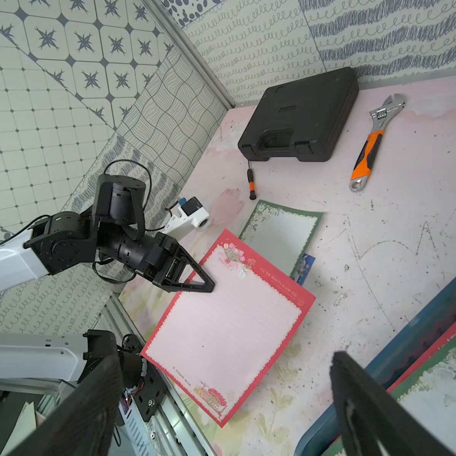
**Question:** Is the stationery paper at <224, 333> beyond where the jaws end up after a 26 centimeters advance along their pointing direction?
**Answer:** No.

